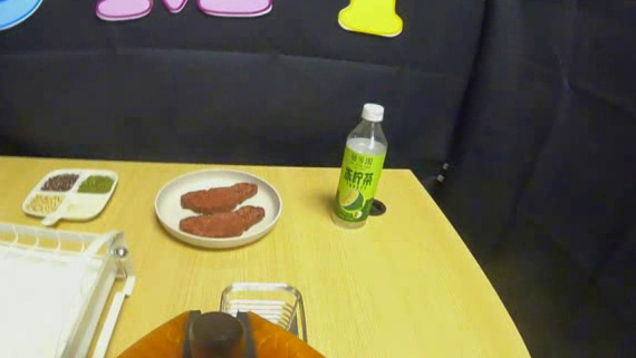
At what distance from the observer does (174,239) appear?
1.580 ft

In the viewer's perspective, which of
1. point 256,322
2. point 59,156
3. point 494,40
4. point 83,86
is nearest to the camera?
point 256,322

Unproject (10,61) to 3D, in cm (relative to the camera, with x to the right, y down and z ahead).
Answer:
(-60.9, -28.2, 51.2)

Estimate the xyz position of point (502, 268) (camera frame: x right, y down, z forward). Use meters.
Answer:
(0.500, 0.261, 0.846)

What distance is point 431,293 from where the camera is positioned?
46.2 centimetres

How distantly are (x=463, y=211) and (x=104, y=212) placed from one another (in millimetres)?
894

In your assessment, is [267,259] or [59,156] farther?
[59,156]

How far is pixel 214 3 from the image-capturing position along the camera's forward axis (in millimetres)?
601

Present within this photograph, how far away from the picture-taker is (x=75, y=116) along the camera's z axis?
0.63 m

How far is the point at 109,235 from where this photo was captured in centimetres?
35.4

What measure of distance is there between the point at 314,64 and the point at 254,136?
22.1cm

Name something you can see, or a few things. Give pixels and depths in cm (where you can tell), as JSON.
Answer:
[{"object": "green bottle", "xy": [360, 170], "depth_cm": 51.8}, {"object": "wooden table", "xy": [414, 298], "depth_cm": 45.1}, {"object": "small wire basket", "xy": [263, 300]}]

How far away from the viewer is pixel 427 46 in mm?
799

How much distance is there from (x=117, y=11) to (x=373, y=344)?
29.31 inches

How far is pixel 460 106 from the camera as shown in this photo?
0.93 m

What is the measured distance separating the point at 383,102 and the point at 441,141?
0.808 feet

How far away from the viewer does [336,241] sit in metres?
0.54

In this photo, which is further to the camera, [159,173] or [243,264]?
[159,173]
